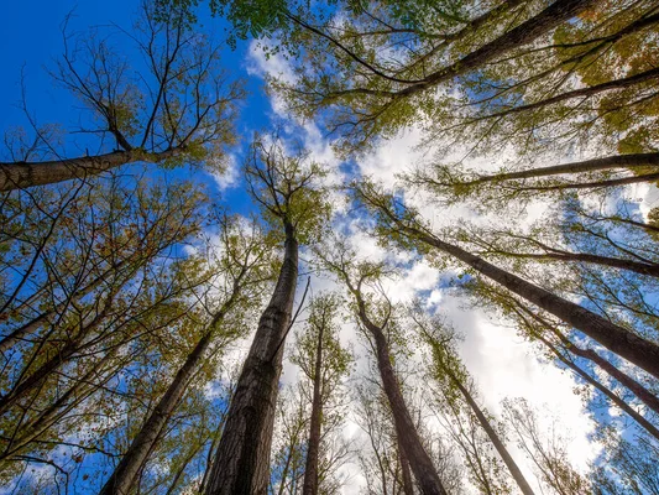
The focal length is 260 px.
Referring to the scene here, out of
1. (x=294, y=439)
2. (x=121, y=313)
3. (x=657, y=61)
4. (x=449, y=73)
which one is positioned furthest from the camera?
(x=294, y=439)

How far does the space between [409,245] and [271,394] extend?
8079 millimetres

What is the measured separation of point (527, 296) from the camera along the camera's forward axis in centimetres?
483

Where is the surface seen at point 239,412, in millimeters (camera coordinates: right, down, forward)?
(-695, 1282, 2063)

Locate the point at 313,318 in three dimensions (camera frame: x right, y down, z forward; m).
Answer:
(-0.57, 2.62, 9.68)

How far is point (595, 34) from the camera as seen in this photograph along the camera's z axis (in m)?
6.64

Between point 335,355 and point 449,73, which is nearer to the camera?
point 449,73

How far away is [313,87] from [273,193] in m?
3.05

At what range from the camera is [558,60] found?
275 inches

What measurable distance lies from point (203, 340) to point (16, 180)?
4044mm

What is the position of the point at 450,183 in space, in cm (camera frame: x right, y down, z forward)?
(425, -222, 897)

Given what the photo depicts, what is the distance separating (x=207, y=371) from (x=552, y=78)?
39.7 feet

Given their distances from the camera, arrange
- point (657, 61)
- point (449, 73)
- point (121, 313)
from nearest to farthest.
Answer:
point (121, 313) → point (449, 73) → point (657, 61)

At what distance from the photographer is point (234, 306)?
6817mm

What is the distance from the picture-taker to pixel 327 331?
10.8 m

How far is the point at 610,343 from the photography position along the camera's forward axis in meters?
3.34

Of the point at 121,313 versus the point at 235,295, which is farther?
the point at 235,295

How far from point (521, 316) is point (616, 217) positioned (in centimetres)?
434

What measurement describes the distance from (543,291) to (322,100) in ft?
22.0

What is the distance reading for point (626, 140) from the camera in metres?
7.00

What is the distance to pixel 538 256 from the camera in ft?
25.0

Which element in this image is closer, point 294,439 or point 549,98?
point 549,98

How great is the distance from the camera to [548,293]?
4463 millimetres
